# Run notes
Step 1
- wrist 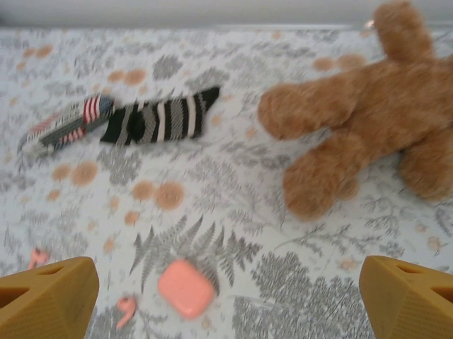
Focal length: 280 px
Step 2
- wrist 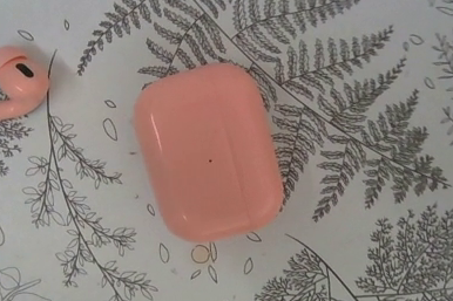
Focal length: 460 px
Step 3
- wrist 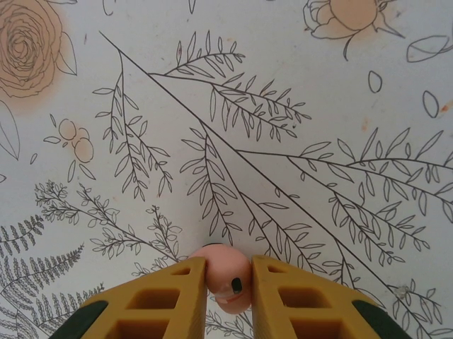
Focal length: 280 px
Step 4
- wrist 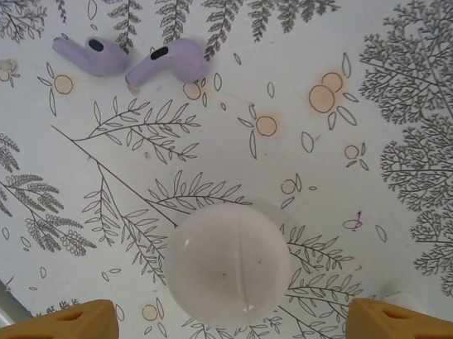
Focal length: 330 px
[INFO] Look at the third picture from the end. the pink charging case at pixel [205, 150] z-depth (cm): 15.4
